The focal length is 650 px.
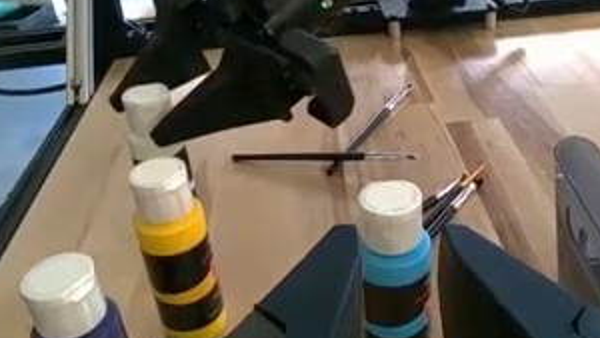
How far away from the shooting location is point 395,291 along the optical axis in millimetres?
277

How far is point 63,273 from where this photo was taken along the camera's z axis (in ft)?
0.826

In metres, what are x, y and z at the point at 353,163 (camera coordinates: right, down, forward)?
(0.041, -0.005, 0.486)

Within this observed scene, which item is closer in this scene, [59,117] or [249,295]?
[249,295]

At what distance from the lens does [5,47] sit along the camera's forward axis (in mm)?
735

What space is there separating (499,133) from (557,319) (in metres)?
0.453

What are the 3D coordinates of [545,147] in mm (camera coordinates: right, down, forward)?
(186, -17, 477)

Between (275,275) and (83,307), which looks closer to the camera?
(83,307)

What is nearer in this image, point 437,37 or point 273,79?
point 273,79

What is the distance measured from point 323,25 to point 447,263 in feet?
1.089

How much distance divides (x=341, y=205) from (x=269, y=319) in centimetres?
37.3

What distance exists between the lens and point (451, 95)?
566 millimetres

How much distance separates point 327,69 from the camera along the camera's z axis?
0.350 m

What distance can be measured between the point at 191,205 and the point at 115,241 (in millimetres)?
142

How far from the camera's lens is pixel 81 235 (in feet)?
1.466

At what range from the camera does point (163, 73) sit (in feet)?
1.386

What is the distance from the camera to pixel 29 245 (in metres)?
0.442

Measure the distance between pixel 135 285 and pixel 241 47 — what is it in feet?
0.510

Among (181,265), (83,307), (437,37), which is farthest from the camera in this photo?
(437,37)

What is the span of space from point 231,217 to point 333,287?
37.1cm

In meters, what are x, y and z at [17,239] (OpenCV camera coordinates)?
(-0.189, 0.047, 0.451)

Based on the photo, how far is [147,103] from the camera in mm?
383

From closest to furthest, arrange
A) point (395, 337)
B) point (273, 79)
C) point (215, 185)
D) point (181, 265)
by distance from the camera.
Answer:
1. point (395, 337)
2. point (181, 265)
3. point (273, 79)
4. point (215, 185)
